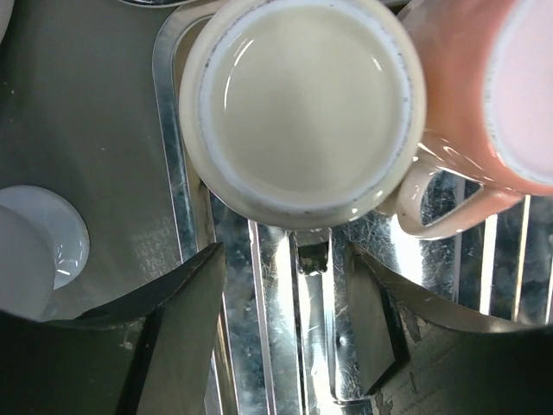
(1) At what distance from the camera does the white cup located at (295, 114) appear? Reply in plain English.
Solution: Close to 4.2 in.
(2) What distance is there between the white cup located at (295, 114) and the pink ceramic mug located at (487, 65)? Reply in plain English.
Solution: Best guess: 2.3 in.
